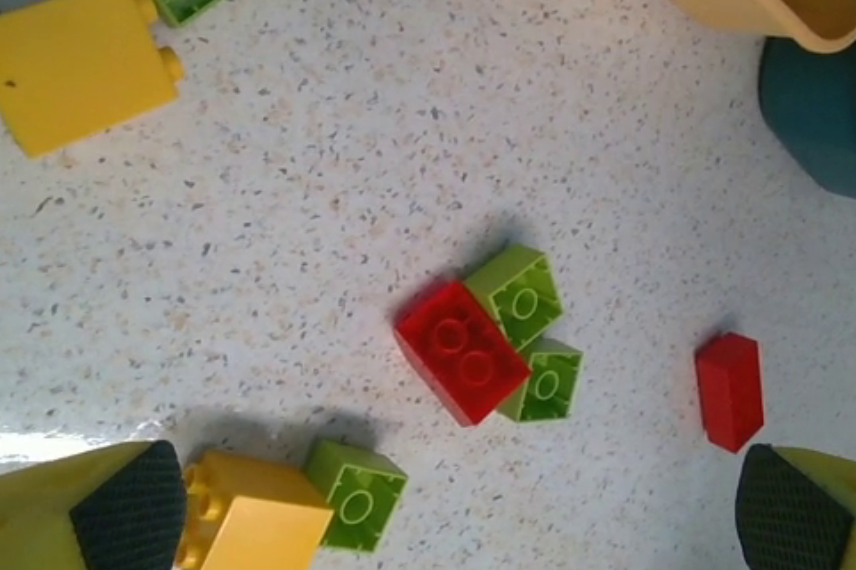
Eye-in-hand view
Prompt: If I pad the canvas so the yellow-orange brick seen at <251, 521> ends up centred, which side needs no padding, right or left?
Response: right

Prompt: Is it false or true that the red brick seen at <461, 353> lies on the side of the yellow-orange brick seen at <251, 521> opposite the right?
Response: false

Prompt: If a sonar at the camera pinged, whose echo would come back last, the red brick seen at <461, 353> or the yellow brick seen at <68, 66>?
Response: the red brick

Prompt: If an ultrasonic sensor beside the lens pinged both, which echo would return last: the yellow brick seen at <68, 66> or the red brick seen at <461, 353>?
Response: the red brick

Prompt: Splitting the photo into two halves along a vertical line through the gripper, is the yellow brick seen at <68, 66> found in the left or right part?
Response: left

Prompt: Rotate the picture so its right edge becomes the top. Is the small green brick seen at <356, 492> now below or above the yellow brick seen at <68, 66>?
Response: above

